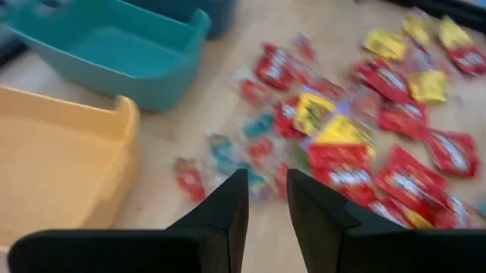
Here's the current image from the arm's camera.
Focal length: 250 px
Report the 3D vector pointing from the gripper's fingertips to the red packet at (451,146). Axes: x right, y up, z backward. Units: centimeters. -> 28.1, 0.8, -23.3
